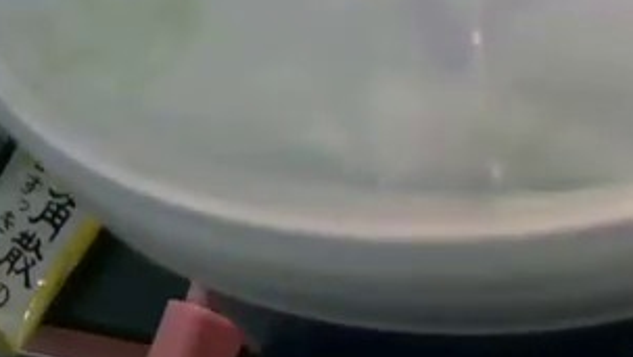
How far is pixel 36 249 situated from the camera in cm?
48.9

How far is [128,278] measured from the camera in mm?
477

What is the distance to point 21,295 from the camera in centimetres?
48.0

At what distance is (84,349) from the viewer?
476mm

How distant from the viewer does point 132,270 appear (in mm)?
478

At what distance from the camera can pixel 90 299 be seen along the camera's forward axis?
48.2cm

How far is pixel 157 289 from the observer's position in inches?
18.21

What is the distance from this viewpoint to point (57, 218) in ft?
1.625
